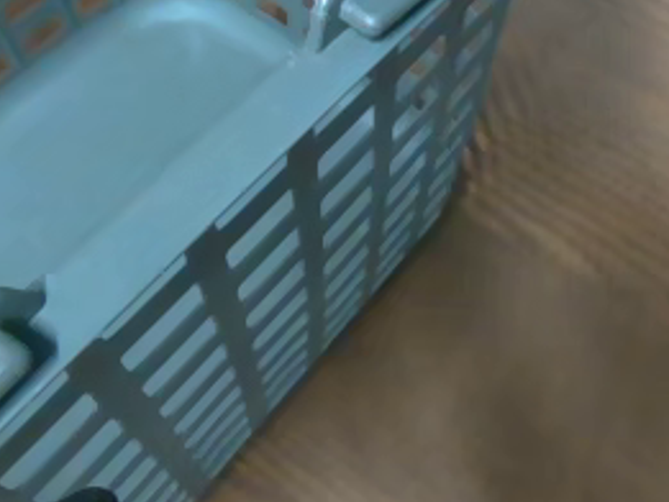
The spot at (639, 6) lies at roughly 21.5in from the camera.
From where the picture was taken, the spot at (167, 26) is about 20.8in away.
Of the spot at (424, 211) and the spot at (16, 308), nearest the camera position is the spot at (16, 308).
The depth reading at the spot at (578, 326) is 17.3in.
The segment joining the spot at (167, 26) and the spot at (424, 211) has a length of 8.7in.
